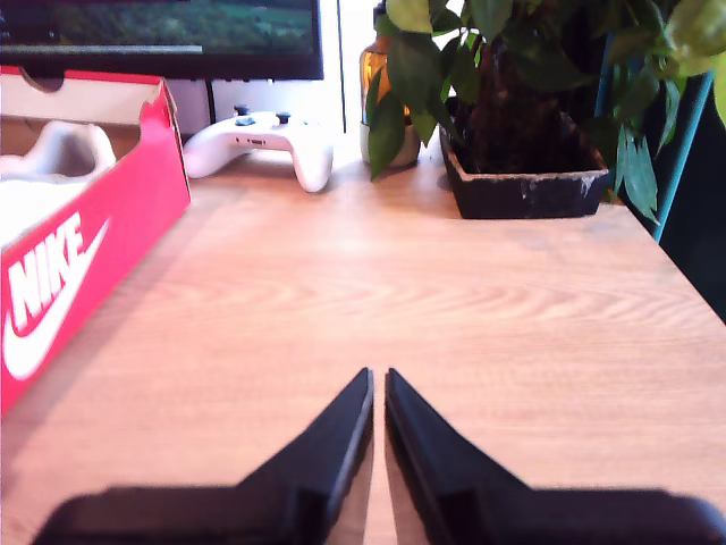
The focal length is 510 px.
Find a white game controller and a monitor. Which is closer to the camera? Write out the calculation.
White game controller: at (243, 133), depth ≈ 50.2 cm
Monitor: at (170, 39), depth ≈ 40.8 cm
Comparison: 40.8 < 50.2
Answer: monitor
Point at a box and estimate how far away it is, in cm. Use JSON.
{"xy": [59, 271], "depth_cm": 30.9}
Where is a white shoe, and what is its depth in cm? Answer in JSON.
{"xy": [72, 153], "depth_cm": 37.1}
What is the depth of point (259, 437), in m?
0.264
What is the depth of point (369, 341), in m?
0.320
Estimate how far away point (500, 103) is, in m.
0.458
